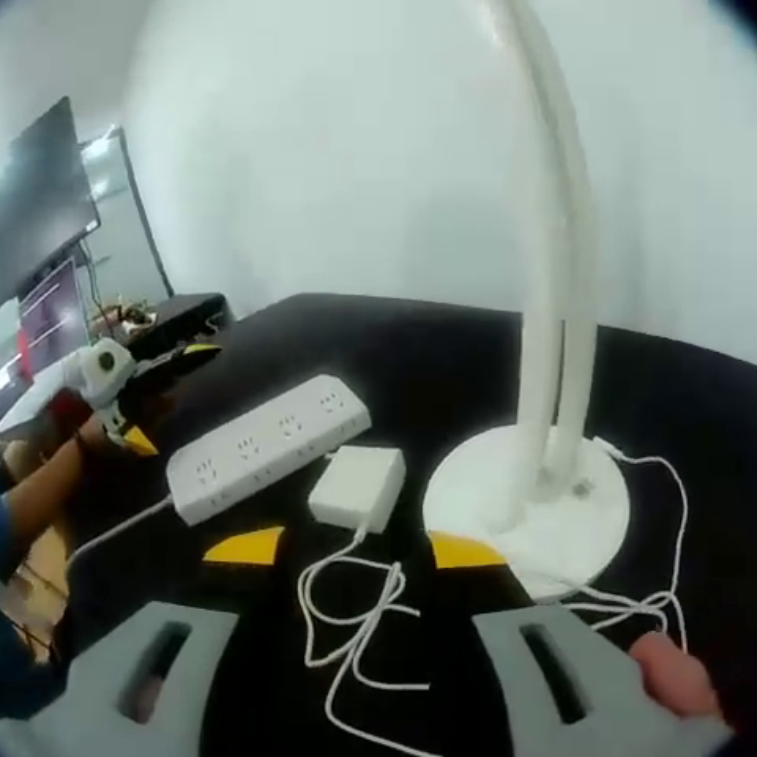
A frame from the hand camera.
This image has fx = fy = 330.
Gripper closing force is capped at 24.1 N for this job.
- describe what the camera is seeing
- A wrist-style view of a dark tabletop with a white power strip, a white power adapter with a loose cable, and a white lamp-like stand, with yellow-tipped gripper jaws in front and another gripper off to the left.
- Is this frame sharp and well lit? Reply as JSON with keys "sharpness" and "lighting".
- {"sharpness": "slightly soft", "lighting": "bright enough to see the scene clearly"}
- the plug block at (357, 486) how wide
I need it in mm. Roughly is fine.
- That'd be about 57 mm.
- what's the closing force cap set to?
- The closing force is capped at 24.1 N.
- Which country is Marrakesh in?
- Morocco
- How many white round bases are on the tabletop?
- Just one
